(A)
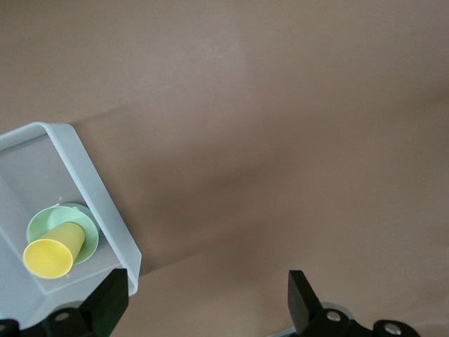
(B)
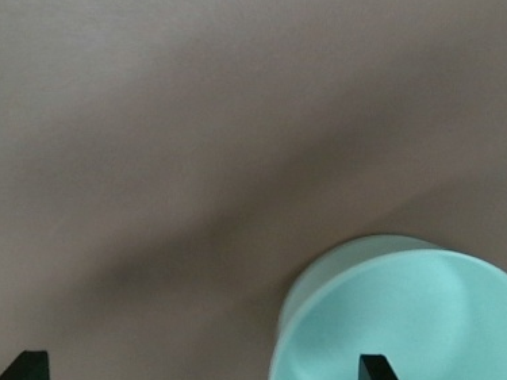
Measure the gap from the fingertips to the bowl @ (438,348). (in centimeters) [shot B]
16.1 cm.
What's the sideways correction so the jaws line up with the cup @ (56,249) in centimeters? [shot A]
27.6 cm left.
